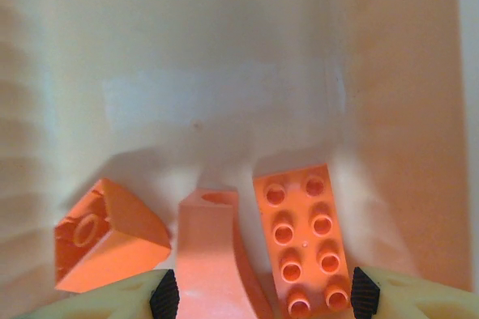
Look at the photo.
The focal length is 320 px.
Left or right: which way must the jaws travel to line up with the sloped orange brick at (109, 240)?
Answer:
In the photo, the sloped orange brick at (109, 240) is found to the left of the gripper.
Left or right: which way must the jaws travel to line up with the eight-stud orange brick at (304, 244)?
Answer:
In the photo, the eight-stud orange brick at (304, 244) is found to the right of the gripper.
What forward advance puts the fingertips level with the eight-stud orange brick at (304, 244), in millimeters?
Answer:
The fingertips would draw level with the eight-stud orange brick at (304, 244) after a forward move of 34 millimeters.
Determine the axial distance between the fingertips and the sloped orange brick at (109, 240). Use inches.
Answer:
The forward distance from the fingertips along the approach axis to the sloped orange brick at (109, 240) is 0.8 inches.
